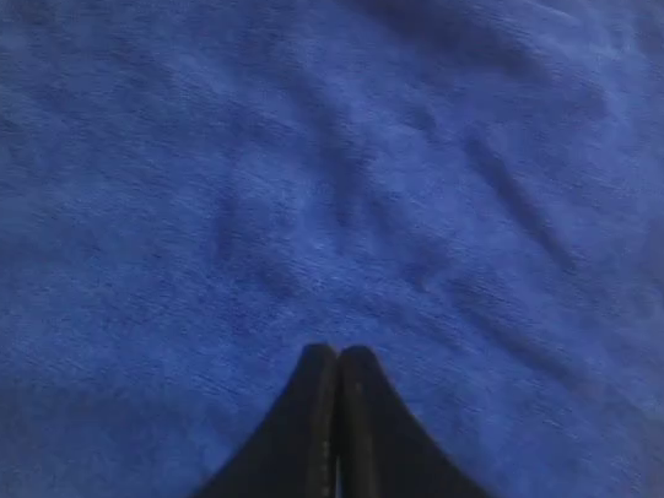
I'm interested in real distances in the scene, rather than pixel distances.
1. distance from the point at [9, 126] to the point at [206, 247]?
roughly 0.071 m
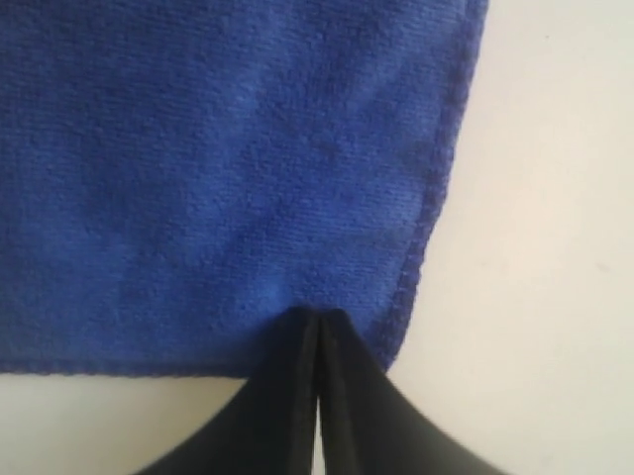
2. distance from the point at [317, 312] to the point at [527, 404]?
roughly 0.086 m
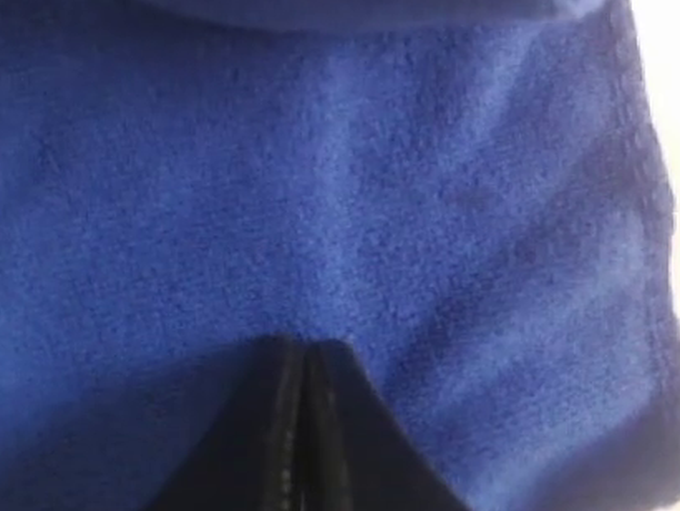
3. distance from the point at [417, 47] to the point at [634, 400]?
roughly 0.065 m
